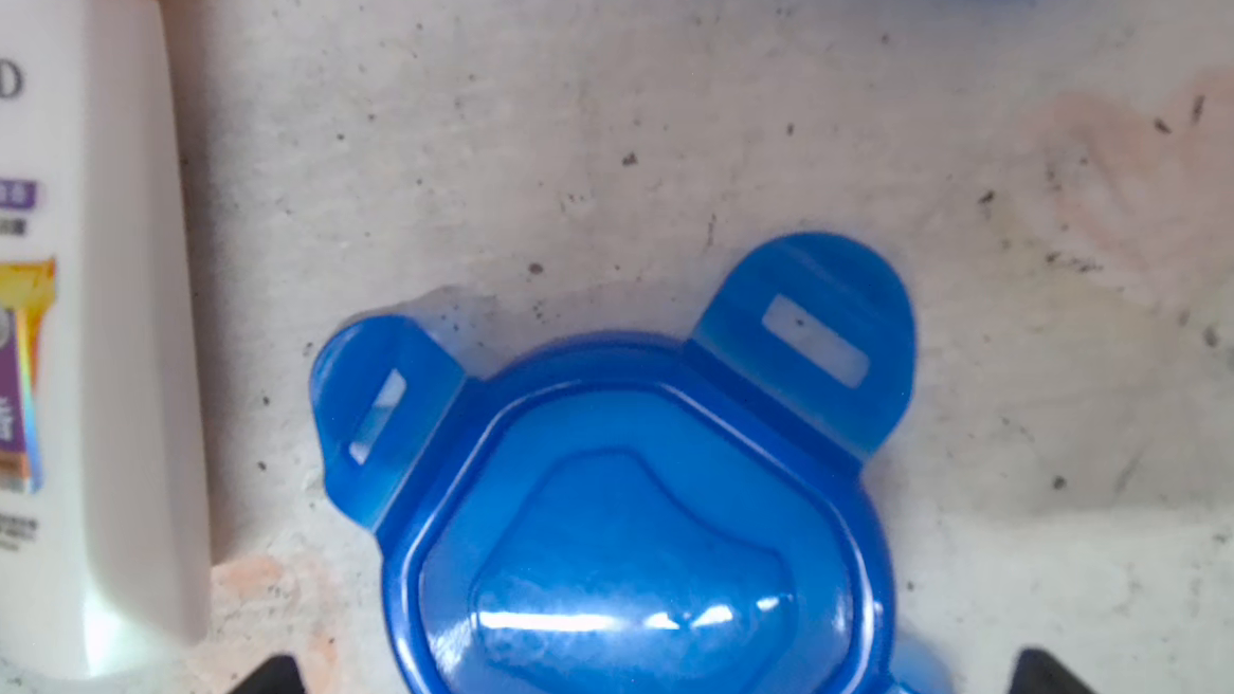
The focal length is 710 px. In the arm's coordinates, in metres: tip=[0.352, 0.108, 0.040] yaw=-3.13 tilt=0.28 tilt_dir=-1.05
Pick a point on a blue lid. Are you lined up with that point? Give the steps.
Blue lid: pixel (635, 559)
Going straight down, the gripper lands at: (676, 574)
Error right in the picture ≈ -0.007 m
Error up in the picture ≈ 0.002 m
Picture right, in the arm's axes = (cos(yaw), sin(yaw)) = (cos(-3.13), sin(-3.13)) = (-1.000, -0.012)
Picture up, in the arm's axes = (-sin(yaw), cos(yaw)) = (0.012, -1.000)
Move = error right × picture right + error up × picture up = -0.007 × (-1.000, -0.012) + 0.002 × (0.012, -1.000) = (0.007, -0.002) m
Target = tip + move = (0.352, 0.108) + (0.007, -0.002) = (0.359, 0.106) m
Length of the move = √(0.007² + (-0.002)²) = 0.007 m
Lined up (within 0.02 m)? 0.007 < 0.02, so yes
